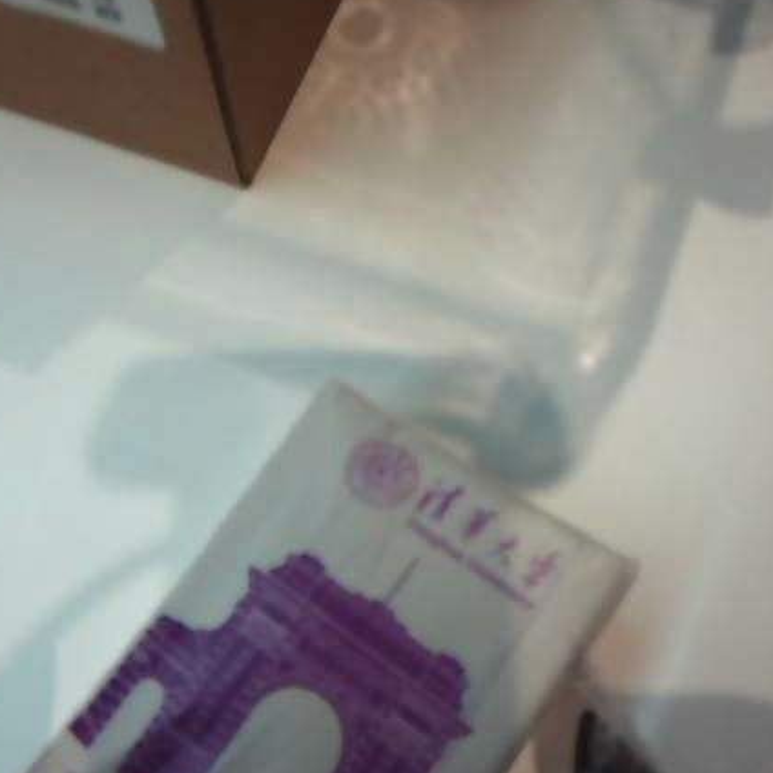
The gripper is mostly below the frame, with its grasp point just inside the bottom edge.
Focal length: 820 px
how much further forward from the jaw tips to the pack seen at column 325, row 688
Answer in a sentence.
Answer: The axial distance from the jaws to the pack seen at column 325, row 688 is 0.3 in.
